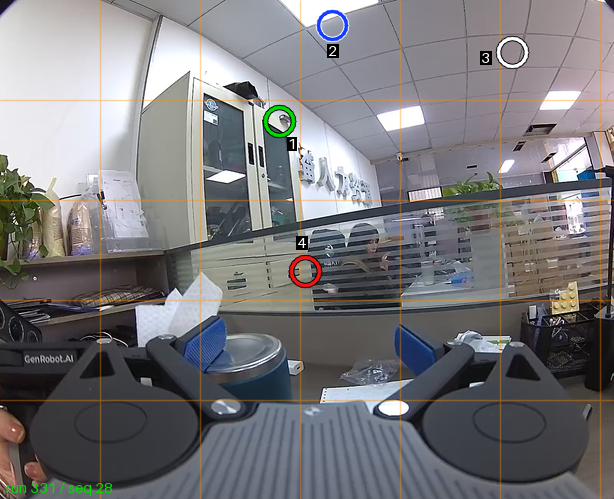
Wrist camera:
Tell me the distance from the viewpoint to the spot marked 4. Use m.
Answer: 0.66 metres or so.
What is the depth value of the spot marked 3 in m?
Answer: 1.56 metres, roughly.
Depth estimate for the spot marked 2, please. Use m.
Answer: Roughly 1.58 metres from the viewpoint.
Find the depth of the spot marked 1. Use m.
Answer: I'd say 1.49 metres.
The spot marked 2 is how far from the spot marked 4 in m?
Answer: I get 1.91 metres.
